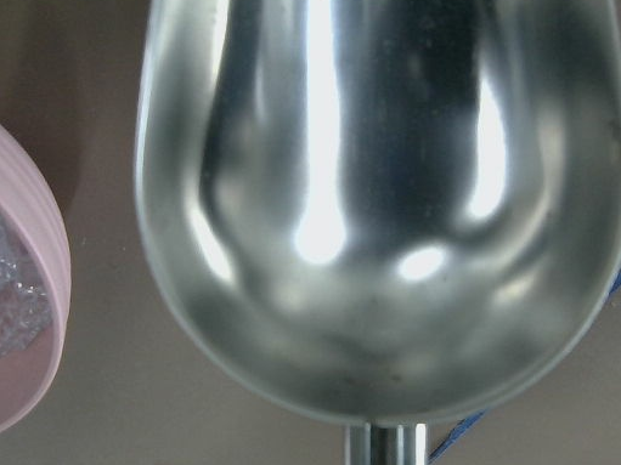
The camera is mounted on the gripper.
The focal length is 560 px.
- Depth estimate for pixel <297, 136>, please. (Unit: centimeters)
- Roughly 13.0 centimeters
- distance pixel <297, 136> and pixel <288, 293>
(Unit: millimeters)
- Roughly 36 millimeters
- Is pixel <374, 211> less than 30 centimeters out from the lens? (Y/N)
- Y
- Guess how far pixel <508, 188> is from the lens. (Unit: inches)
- Roughly 5.0 inches
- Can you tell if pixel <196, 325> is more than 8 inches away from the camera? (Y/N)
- N
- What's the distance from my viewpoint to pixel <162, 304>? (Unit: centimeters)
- Roughly 35.9 centimeters
